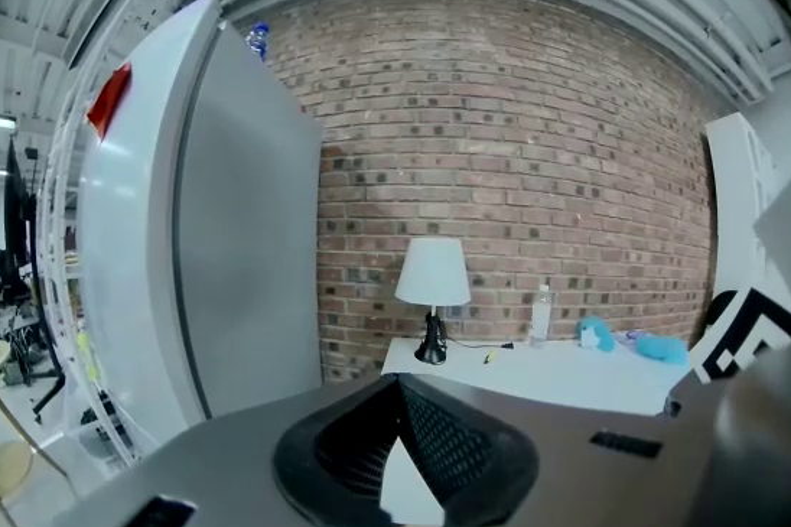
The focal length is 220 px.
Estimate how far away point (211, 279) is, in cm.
30.7
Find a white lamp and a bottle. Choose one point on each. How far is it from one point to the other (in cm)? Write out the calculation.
White lamp: at (433, 279), depth ≈ 54.7 cm
Bottle: at (542, 306), depth ≈ 65.9 cm
Difference in the image plane ≈ 42.3 cm
Depth difference = 65.9 - 54.7 = 11.2 cm
Total distance = √(difference in the image plane² + depth difference²) = √(42.3² + 11.2²) = 43.8 cm
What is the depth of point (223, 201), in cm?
32.1
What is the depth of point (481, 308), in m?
0.744
